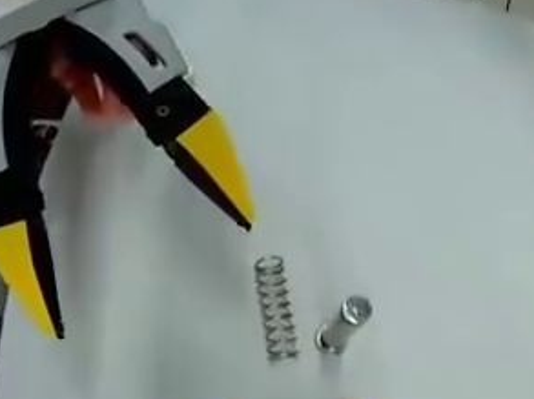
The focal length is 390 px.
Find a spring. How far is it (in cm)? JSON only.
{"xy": [272, 288], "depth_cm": 19.9}
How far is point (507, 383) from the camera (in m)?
0.182
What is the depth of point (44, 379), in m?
0.171
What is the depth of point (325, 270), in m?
0.208
